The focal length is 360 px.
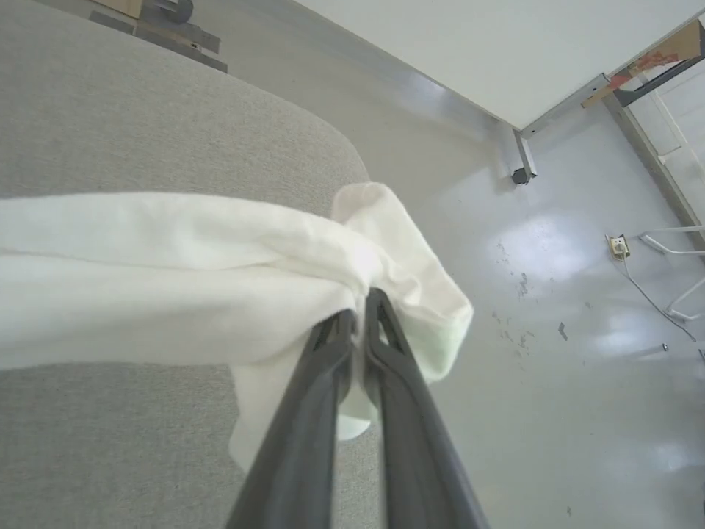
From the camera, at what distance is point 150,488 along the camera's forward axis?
177mm

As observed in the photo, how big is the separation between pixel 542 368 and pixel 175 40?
1.135 meters

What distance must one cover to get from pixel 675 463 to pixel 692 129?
2.137 meters

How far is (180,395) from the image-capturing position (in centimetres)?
19.7

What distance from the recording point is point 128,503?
0.169 meters

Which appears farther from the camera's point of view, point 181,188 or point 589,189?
point 589,189

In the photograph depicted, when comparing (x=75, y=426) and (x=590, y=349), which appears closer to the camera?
(x=75, y=426)

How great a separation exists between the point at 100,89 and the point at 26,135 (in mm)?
57

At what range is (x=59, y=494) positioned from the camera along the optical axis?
0.155 metres

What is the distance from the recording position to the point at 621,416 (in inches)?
42.91

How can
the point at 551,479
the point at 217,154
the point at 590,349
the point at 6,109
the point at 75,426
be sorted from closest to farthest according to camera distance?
1. the point at 75,426
2. the point at 6,109
3. the point at 217,154
4. the point at 551,479
5. the point at 590,349

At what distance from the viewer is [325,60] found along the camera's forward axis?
919 mm

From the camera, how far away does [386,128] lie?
958 mm

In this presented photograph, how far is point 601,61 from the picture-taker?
98.1cm

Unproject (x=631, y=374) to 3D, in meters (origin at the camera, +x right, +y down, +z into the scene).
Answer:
(0.930, 0.367, 1.208)

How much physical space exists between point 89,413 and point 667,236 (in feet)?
8.191

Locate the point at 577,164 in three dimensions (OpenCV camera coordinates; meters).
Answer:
(0.980, -0.437, 1.581)
